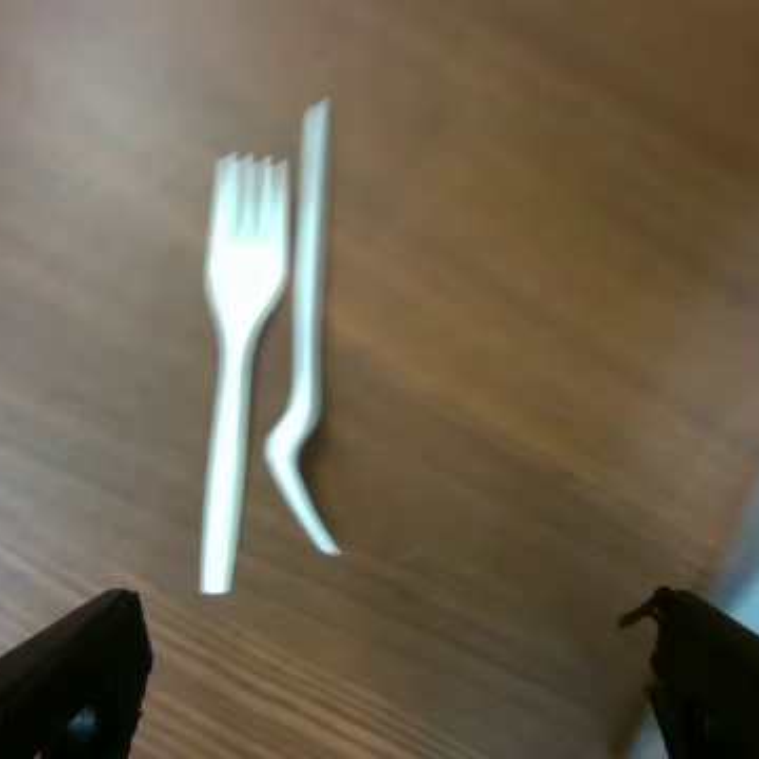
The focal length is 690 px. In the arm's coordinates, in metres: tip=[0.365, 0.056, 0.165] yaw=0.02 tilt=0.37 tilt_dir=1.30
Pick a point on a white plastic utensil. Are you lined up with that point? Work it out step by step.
White plastic utensil: at (300, 420)
Going straight down, the gripper lands at: (354, 419)
Error right in the image ≈ -0.020 m
Error up in the image ≈ 0.000 m
Image right, in the arm's axes = (cos(yaw), sin(yaw)) = (cos(0.02), sin(0.02)) = (1.000, 0.020)
Image up, in the arm's axes = (-sin(yaw), cos(yaw)) = (-0.020, 1.000)
Move = error right · image right + error up · image up = -0.020 · (1.000, 0.020) + 0.000 · (-0.020, 1.000) = (-0.020, 0.000) m
New position = tip + move = (0.365, 0.056) + (-0.020, 0.000) = (0.345, 0.056) m
Length of the move = √((-0.020)² + 0.000²) = 0.02000 m
Lined up (within 0.02 m)? 0.02000 ≥ 0.02, so no
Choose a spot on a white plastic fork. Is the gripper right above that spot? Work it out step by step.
White plastic fork: at (247, 228)
Going straight down, the gripper lands at: (354, 419)
Error right in the image ≈ -0.041 m
Error up in the image ≈ 0.073 m
Image right, in the arm's axes = (cos(yaw), sin(yaw)) = (cos(0.02), sin(0.02)) = (1.000, 0.020)
Image up, in the arm's axes = (-sin(yaw), cos(yaw)) = (-0.020, 1.000)
Move = error right · image right + error up · image up = -0.041 · (1.000, 0.020) + 0.073 · (-0.020, 1.000) = (-0.042, 0.072) m
New position = tip + move = (0.365, 0.056) + (-0.042, 0.072) = (0.323, 0.128) m
Length of the move = √((-0.042)² + 0.072²) = 0.083 m
Lined up (within 0.02 m)? 0.083 ≥ 0.02, so no
